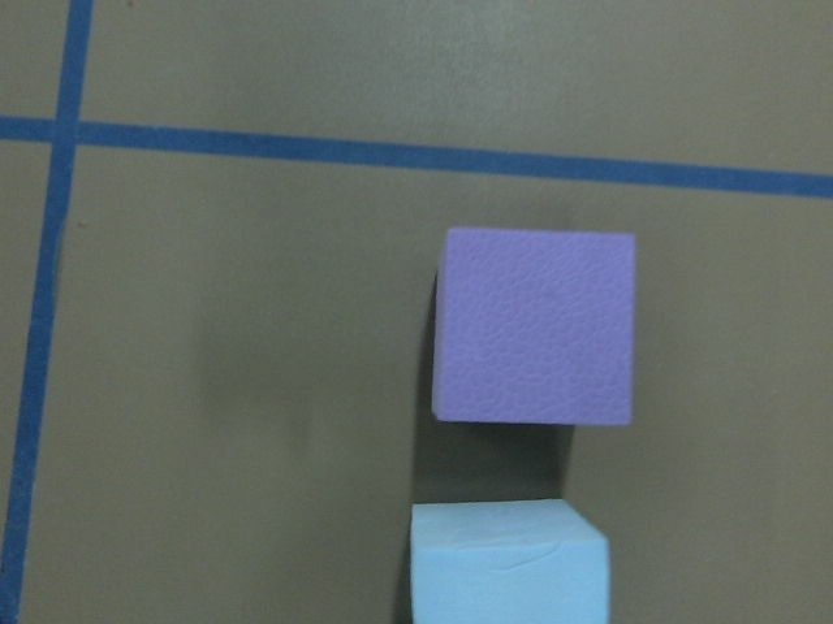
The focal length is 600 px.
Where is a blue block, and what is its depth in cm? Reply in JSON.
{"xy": [525, 562], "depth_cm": 18.5}
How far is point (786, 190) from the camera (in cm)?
25.9
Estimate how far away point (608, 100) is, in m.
0.26
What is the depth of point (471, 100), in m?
0.26
